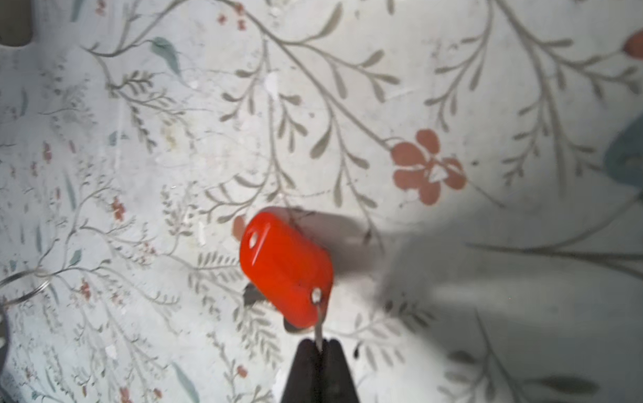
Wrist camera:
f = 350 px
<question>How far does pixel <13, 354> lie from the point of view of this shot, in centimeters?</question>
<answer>Somewhere near 42.9 cm.</answer>
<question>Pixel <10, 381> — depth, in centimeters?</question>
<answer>It's 46.2 cm away.</answer>
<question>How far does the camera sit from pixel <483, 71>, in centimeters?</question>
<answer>It's 7.9 cm away.</answer>
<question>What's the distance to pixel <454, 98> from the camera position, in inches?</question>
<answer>3.3 in.</answer>
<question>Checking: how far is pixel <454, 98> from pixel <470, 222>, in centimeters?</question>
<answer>Somewhere around 2.9 cm.</answer>
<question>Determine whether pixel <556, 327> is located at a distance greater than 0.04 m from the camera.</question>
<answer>Yes.</answer>
